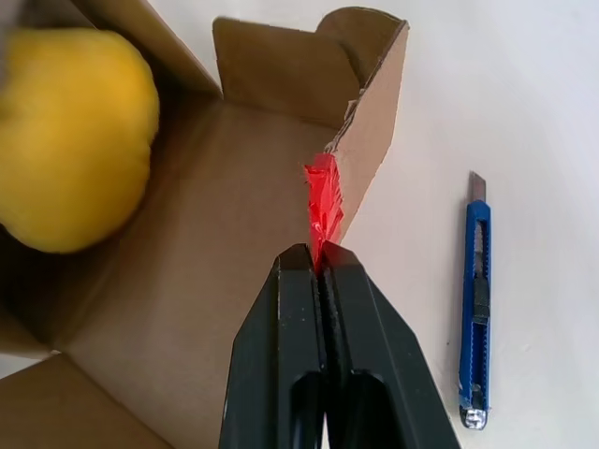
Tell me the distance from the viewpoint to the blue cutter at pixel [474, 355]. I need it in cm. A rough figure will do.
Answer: 18 centimetres
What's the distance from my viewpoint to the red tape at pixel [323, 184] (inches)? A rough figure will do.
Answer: 3 inches
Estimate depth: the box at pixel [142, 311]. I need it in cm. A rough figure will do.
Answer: 18 centimetres
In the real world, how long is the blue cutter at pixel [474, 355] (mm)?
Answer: 133 millimetres
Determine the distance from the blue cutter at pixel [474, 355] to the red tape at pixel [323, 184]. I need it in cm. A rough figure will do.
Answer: 14 centimetres
